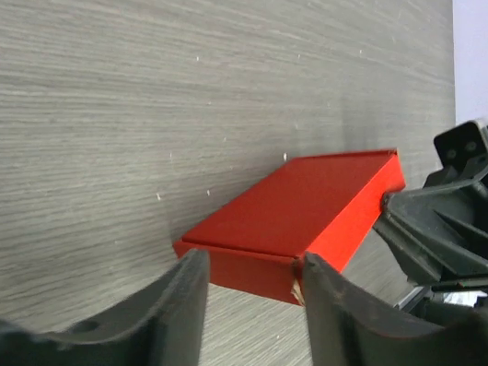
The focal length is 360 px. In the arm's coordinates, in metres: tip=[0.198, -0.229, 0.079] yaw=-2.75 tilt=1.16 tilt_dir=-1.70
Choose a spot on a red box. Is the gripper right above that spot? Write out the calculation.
Red box: at (317, 206)
Where the gripper would land: (159, 255)
Gap right in the picture ≈ 0.050 m
Gap up in the picture ≈ 0.026 m
Picture right, in the arm's axes = (cos(yaw), sin(yaw)) = (cos(-2.75), sin(-2.75)) = (-0.924, -0.382)
Picture up, in the arm's axes = (-sin(yaw), cos(yaw)) = (0.382, -0.924)
Move = gap right × picture right + gap up × picture up = 0.050 × (-0.924, -0.382) + 0.026 × (0.382, -0.924) = (-0.036, -0.043) m
Target = tip + move = (0.198, -0.229) + (-0.036, -0.043) = (0.162, -0.272) m
Distance to move = √((-0.036)² + (-0.043)²) = 0.056 m
Lined up (within 0.02 m)? 0.056 ≥ 0.02, so no
